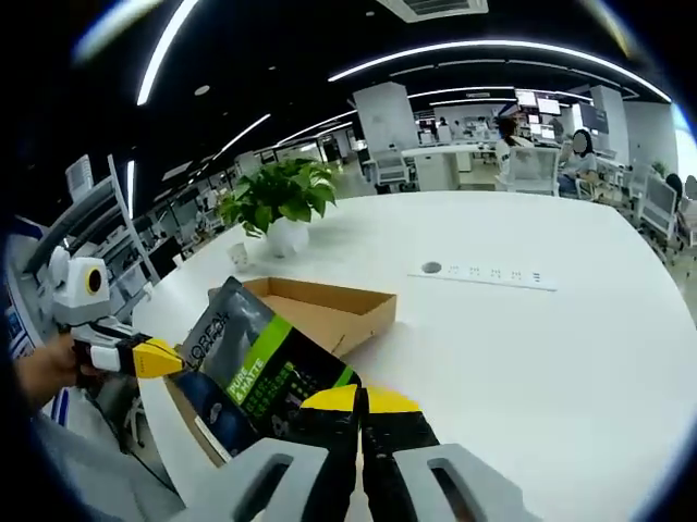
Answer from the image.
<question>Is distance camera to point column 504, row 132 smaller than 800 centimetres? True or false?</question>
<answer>True</answer>
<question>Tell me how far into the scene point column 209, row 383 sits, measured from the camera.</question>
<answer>Around 13.2 centimetres</answer>
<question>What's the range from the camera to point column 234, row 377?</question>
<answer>Around 13.6 centimetres</answer>
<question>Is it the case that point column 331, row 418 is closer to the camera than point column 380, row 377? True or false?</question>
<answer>True</answer>
